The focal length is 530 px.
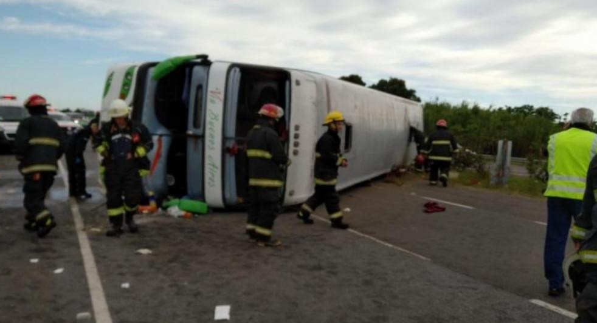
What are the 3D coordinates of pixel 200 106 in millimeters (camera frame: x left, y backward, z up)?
(1670, -9063, 942)

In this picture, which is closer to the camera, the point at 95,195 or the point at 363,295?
the point at 363,295

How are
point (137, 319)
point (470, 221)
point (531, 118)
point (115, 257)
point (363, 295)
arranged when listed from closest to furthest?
1. point (137, 319)
2. point (363, 295)
3. point (115, 257)
4. point (470, 221)
5. point (531, 118)

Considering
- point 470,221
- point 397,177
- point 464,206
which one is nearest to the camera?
point 470,221

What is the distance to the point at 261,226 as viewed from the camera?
6.81m

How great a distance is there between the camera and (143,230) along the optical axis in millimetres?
7495

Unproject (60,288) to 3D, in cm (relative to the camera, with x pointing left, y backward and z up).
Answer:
(222, -492, -118)

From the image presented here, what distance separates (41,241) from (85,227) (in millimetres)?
924

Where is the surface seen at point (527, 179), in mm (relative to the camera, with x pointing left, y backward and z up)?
(-7254, -16848, -567)

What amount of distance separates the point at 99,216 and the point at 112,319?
14.9ft

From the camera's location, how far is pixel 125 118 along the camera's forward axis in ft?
23.9

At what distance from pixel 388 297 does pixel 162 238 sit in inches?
131

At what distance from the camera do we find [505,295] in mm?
5265

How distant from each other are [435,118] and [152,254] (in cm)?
2628

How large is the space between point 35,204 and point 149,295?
2935 millimetres

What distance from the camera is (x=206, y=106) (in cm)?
870

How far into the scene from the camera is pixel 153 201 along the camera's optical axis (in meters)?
8.99

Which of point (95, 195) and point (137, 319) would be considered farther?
point (95, 195)

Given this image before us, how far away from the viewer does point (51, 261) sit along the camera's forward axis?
18.9ft

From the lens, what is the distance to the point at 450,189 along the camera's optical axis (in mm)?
14389

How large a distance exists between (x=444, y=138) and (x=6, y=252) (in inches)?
429

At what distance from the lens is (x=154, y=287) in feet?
16.5

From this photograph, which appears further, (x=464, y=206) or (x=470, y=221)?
(x=464, y=206)
